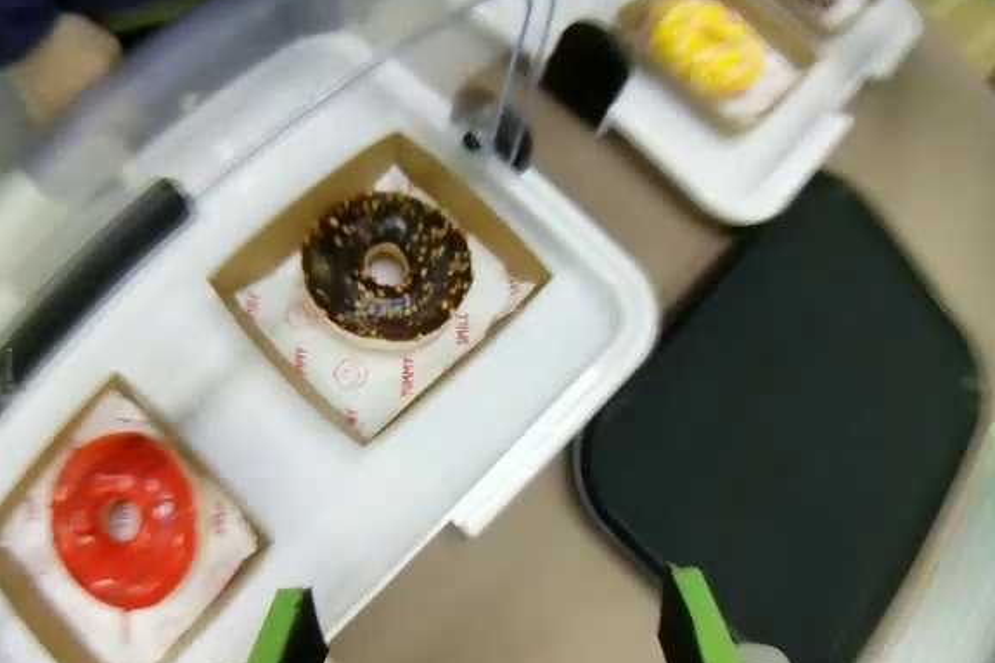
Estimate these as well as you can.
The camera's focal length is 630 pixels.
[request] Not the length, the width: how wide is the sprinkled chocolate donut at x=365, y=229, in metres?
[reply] Approximately 0.09 metres.
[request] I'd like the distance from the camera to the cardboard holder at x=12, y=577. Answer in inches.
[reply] Approximately 12 inches.
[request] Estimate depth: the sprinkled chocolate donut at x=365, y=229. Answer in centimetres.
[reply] Approximately 33 centimetres.
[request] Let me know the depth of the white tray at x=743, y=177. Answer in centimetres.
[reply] Approximately 39 centimetres.
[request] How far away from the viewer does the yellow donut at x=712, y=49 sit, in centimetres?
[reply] Approximately 38 centimetres.
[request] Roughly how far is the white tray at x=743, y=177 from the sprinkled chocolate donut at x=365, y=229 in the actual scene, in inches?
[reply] Approximately 10 inches.
